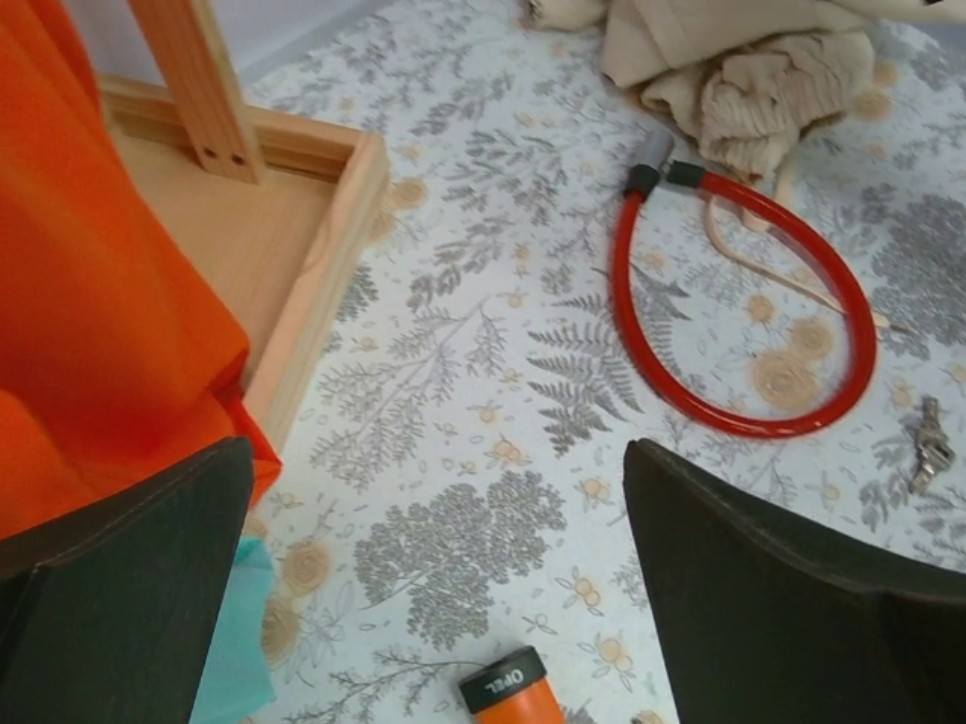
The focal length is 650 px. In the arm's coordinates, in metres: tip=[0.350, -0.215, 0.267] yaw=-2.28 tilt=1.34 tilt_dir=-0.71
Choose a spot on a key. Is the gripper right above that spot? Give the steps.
Key: pixel (936, 456)
Spot straight below the gripper: (447, 599)
Error right in the picture ≈ 0.311 m
Error up in the picture ≈ 0.085 m
Picture right, in the arm's axes = (cos(yaw), sin(yaw)) = (cos(-2.28), sin(-2.28)) = (-0.651, -0.759)
Picture up, in the arm's axes = (-sin(yaw), cos(yaw)) = (0.759, -0.651)
Move = error right * picture right + error up * picture up = 0.311 * (-0.651, -0.759) + 0.085 * (0.759, -0.651) = (-0.138, -0.291) m
Goal = tip + move = (0.350, -0.215) + (-0.138, -0.291) = (0.212, -0.506) m
Length of the move = sqrt((-0.138)^2 + (-0.291)^2) = 0.322 m
Lined up (within 0.02 m)? 0.322 >= 0.02, so no
